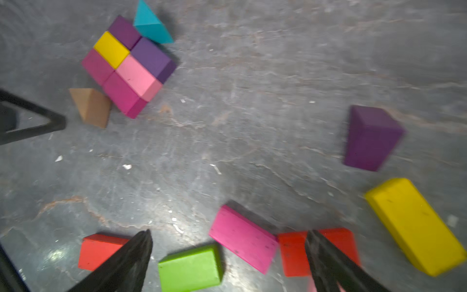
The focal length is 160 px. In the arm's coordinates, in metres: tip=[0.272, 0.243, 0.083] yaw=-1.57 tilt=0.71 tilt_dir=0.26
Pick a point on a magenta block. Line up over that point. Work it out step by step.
Magenta block: at (234, 231)
Where the gripper would land: (243, 218)
Error right in the picture ≈ -0.009 m
Error up in the picture ≈ -0.011 m
Picture right, in the arm's axes = (cos(yaw), sin(yaw)) = (cos(-1.57), sin(-1.57)) = (0.001, -1.000)
Picture up, in the arm's axes = (-sin(yaw), cos(yaw)) = (1.000, 0.001)
Move = error right · picture right + error up · picture up = -0.009 · (0.001, -1.000) + (-0.011) · (1.000, 0.001) = (-0.011, 0.009) m
Goal = tip + move = (0.272, 0.243) + (-0.011, 0.009) = (0.261, 0.252) m
Distance to move = √((-0.011)² + 0.009²) = 0.014 m
Already lined up (within 0.02 m)? 0.014 < 0.02, so yes
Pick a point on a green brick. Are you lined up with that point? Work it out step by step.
Green brick: at (190, 270)
Where the gripper would land: (243, 218)
Error right in the picture ≈ -0.052 m
Error up in the picture ≈ -0.045 m
Picture right, in the arm's axes = (cos(yaw), sin(yaw)) = (cos(-1.57), sin(-1.57)) = (0.001, -1.000)
Picture up, in the arm's axes = (-sin(yaw), cos(yaw)) = (1.000, 0.001)
Move = error right · picture right + error up · picture up = -0.052 · (0.001, -1.000) + (-0.045) · (1.000, 0.001) = (-0.045, 0.052) m
Goal = tip + move = (0.272, 0.243) + (-0.045, 0.052) = (0.227, 0.295) m
Distance to move = √((-0.045)² + 0.052²) = 0.069 m
Lined up (within 0.02 m)? 0.069 ≥ 0.02, so no
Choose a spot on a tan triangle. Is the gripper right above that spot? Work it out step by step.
Tan triangle: at (80, 93)
Where the gripper would land: (243, 218)
Error right in the picture ≈ -0.204 m
Error up in the picture ≈ 0.133 m
Picture right, in the arm's axes = (cos(yaw), sin(yaw)) = (cos(-1.57), sin(-1.57)) = (0.001, -1.000)
Picture up, in the arm's axes = (-sin(yaw), cos(yaw)) = (1.000, 0.001)
Move = error right · picture right + error up · picture up = -0.204 · (0.001, -1.000) + 0.133 · (1.000, 0.001) = (0.133, 0.204) m
Goal = tip + move = (0.272, 0.243) + (0.133, 0.204) = (0.405, 0.447) m
Distance to move = √(0.133² + 0.204²) = 0.244 m
Lined up (within 0.02 m)? 0.244 ≥ 0.02, so no
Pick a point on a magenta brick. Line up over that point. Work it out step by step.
Magenta brick: at (130, 104)
Where the gripper would land: (243, 218)
Error right in the picture ≈ -0.141 m
Error up in the picture ≈ 0.120 m
Picture right, in the arm's axes = (cos(yaw), sin(yaw)) = (cos(-1.57), sin(-1.57)) = (0.001, -1.000)
Picture up, in the arm's axes = (-sin(yaw), cos(yaw)) = (1.000, 0.001)
Move = error right · picture right + error up · picture up = -0.141 · (0.001, -1.000) + 0.120 · (1.000, 0.001) = (0.120, 0.141) m
Goal = tip + move = (0.272, 0.243) + (0.120, 0.141) = (0.392, 0.384) m
Distance to move = √(0.120² + 0.141²) = 0.185 m
Already lined up (within 0.02 m)? 0.185 ≥ 0.02, so no
